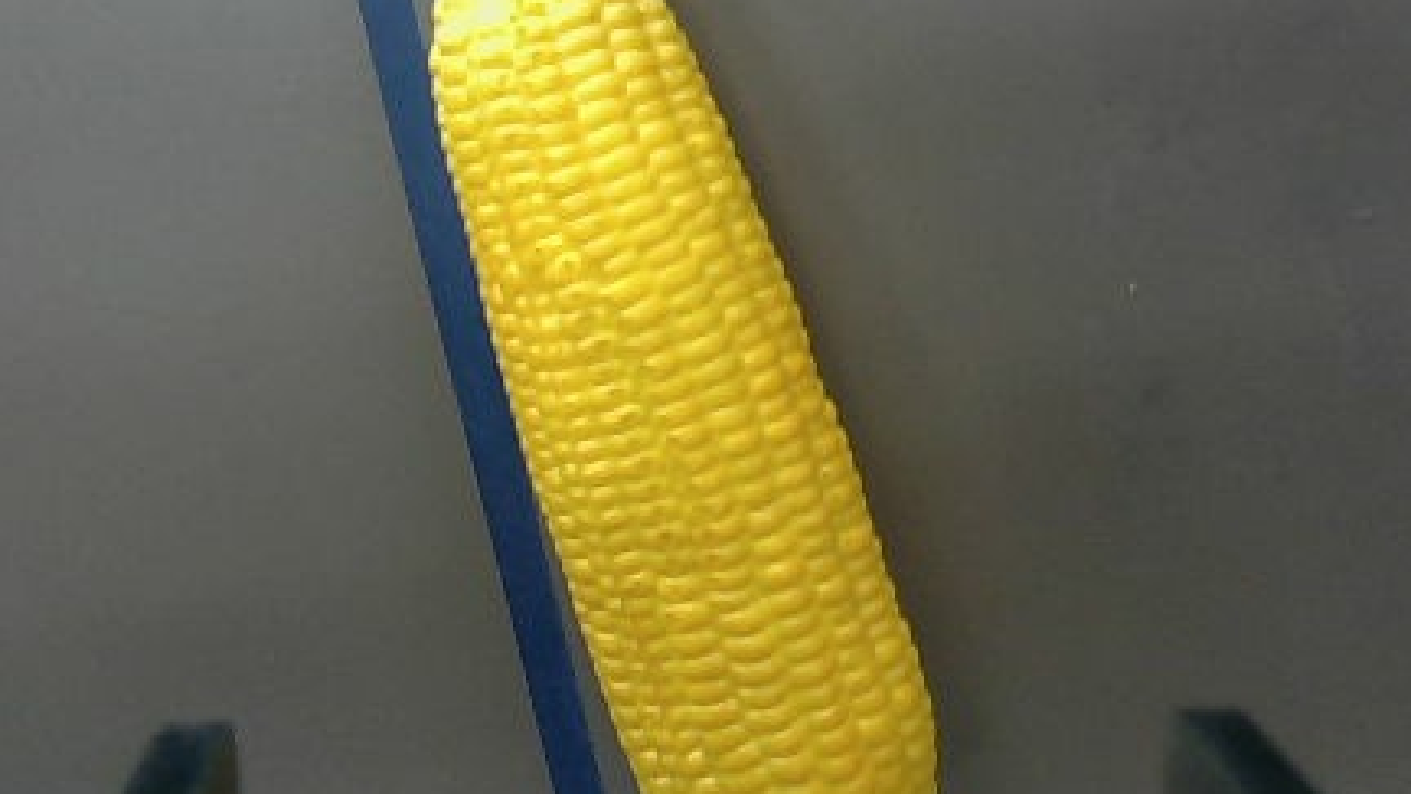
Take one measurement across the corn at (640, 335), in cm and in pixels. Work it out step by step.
Real size ≈ 4.6 cm
Edges: (509, 379), (788, 287)
Size in the image = √((788 − 509)² + (379 − 287)²) = 294 px
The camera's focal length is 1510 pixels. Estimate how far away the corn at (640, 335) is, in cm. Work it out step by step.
Distance from the camera = focal length × real size ÷ size in the image = 1510 × 4.6 ÷ 294 = 23.6 cm
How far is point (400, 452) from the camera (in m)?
0.284
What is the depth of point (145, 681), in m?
0.309
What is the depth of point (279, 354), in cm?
28.5
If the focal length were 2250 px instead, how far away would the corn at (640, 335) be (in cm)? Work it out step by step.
Distance from the camera = focal length × real size ÷ size in the image = 2250 × 4.6 ÷ 294 = 35.2 cm
